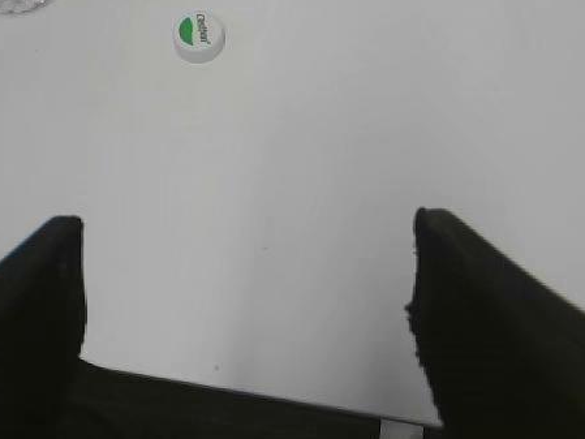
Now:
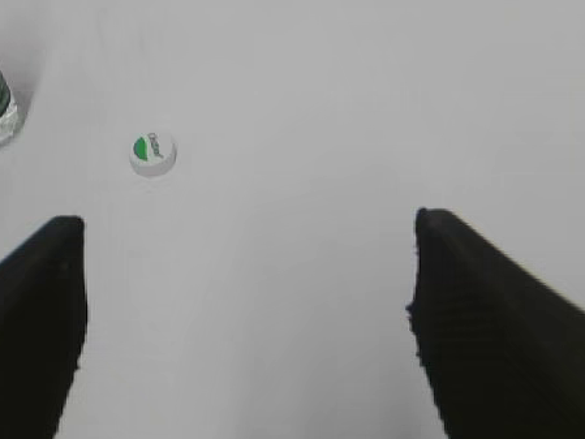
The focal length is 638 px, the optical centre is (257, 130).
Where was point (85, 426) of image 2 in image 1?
[107, 315]
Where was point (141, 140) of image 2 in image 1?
[188, 20]
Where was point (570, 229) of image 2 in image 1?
out of view
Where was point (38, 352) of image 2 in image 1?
on the gripper
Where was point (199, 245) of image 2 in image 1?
[239, 145]
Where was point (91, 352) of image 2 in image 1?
[118, 242]
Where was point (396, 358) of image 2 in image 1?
hidden
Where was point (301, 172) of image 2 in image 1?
[358, 78]
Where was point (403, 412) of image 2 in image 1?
hidden
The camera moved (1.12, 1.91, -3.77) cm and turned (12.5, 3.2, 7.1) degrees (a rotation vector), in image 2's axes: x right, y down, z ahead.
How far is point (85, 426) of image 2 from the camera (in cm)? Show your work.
Match in image 1: (107, 315)
Lens distortion: small
Without the rotation = (107, 315) rotated by (-12.5, -3.2, -7.1) degrees = (88, 505)
Parallax in y = 505 - 426 = 79 px
Pixels from centre = 505 - 130 = 375 px
Depth = (focal length × move down - pixels from centre × move ahead) / parallax = (638 × 1.91 - 375 × (-3.77)) / 79 = (1218.58 - (-1413.75)) / 79 = 2632.33 / 79 = 33.3 cm
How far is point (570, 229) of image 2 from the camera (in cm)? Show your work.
Match in image 1: out of view, so can't triangulate
Depth ≈ 39.4 cm
